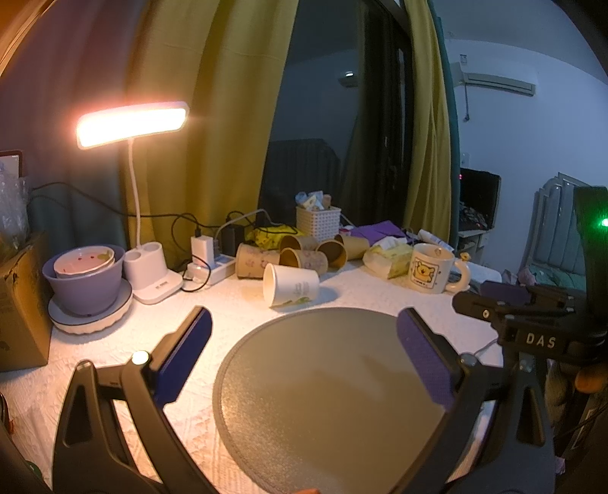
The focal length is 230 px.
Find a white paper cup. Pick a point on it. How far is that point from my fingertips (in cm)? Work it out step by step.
Where the fingertips would meet: pixel (301, 306), depth ≈ 13.1 cm
White paper cup: pixel (284, 285), depth ≈ 35.7 cm
Ahead = object depth - fingertip depth = 35.7 - 13.1 = 22.6 cm
Right of the fingertips ≈ -2.8 cm
Down from the fingertips ≈ 2.6 cm
Total distance = sqrt(ahead^2 + right^2 + down^2) = sqrt(22.6^2 + (-2.8)^2 + 2.6^2) = 22.9 cm
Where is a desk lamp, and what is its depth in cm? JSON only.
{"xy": [152, 282], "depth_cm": 37.1}
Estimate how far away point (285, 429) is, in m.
0.167
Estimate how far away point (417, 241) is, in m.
0.659
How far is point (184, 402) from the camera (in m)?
0.176
